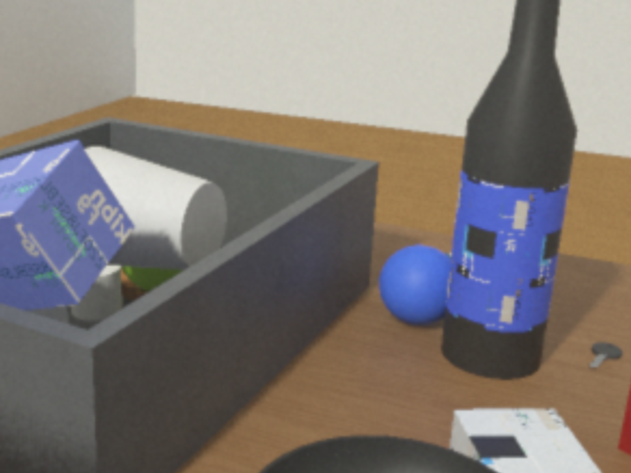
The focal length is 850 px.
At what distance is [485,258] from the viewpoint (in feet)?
2.057

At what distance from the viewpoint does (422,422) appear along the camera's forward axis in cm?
59.4

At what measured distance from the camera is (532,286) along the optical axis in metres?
0.631

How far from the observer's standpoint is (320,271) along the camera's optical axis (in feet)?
2.234

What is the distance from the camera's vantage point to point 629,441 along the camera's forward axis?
1.882ft

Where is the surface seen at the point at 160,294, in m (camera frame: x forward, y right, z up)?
(0.478, -0.087, -0.033)

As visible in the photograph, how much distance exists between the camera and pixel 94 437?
1.427 ft

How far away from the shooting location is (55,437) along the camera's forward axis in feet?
1.471

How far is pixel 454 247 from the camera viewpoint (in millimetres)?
653

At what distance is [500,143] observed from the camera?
23.48 inches

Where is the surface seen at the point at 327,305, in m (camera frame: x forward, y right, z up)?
(0.710, 0.009, -0.057)
